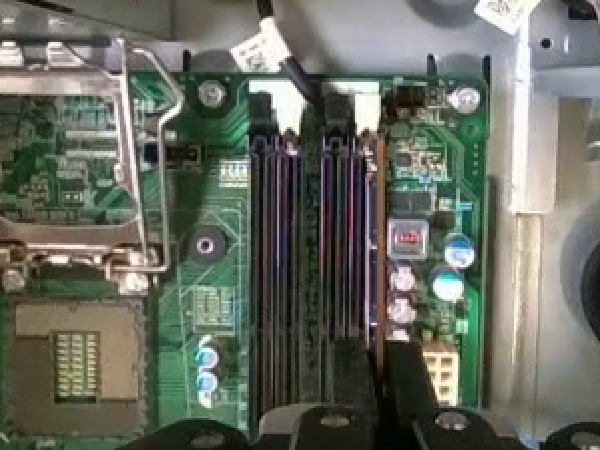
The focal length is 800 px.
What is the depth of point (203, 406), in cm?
23.5
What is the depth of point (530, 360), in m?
0.248
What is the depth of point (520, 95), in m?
0.234
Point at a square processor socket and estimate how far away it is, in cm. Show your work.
Location: (77, 354)
Opposite edges: (8, 366), (146, 369)
Apparent size = √((146 − 8)² + (369 − 366)²) = 138 px
Physical size ≈ 4.1 cm
Distance from the camera = focal length × physical size / apparent size = 800 × 4.1 / 138 = 23.8 cm
